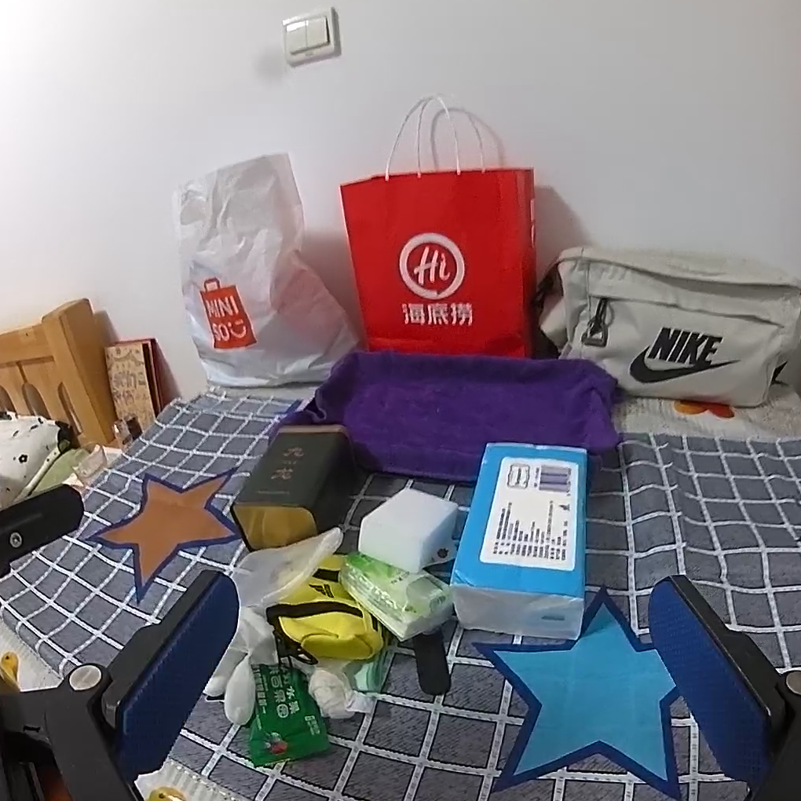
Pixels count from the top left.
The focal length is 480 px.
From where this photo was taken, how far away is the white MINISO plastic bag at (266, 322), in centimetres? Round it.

59 cm

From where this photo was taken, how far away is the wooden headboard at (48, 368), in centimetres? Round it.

91 cm

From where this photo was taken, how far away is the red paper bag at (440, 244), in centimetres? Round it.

57 cm

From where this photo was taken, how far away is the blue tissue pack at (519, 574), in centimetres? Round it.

30 cm

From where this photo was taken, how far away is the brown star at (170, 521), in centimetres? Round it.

45 cm

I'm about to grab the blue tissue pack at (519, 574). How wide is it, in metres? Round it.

0.09 m

